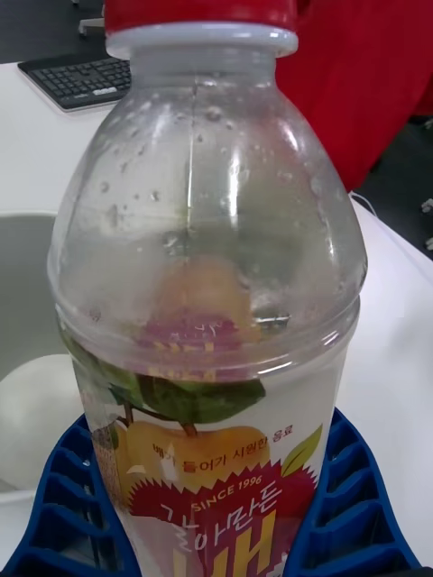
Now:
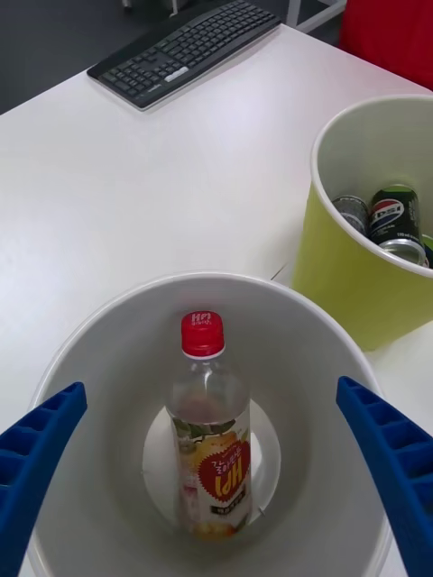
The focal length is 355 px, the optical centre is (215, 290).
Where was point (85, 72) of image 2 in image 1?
[16, 64]
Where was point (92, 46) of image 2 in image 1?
[38, 55]
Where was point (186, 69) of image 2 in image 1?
[114, 90]
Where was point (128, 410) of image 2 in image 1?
out of view
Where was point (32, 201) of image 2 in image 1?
out of view
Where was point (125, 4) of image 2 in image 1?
[81, 31]
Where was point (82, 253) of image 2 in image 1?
out of view
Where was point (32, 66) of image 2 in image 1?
out of view
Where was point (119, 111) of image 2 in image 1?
[42, 106]
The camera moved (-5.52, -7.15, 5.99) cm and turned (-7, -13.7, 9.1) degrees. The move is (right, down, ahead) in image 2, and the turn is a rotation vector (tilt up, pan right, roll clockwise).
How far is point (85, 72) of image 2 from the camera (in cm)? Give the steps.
In image 1: (16, 64)
Lens distortion: small
Without the rotation = (16, 64) rotated by (7, 13.7, -9.1) degrees = (71, 56)
Disparity in y = 56 - 72 = -16 px
Pixels from centre = 56 - 290 = -234 px
Depth = (focal length * move down - pixels from centre * move ahead) / disparity = (355 * (-7.15) - (-234) * 5.99) / (-16) = (-2538.25 - (-1401.66)) / (-16) = -1136.59 / (-16) = 71.0 cm
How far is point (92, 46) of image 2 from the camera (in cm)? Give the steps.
In image 1: (38, 55)
Lens distortion: small
Without the rotation = (38, 55) rotated by (7, 13.7, -9.1) degrees = (88, 40)
Disparity in y = 40 - 46 = -6 px, too small to triangulate
Depth by eye ≈ 215.2 cm
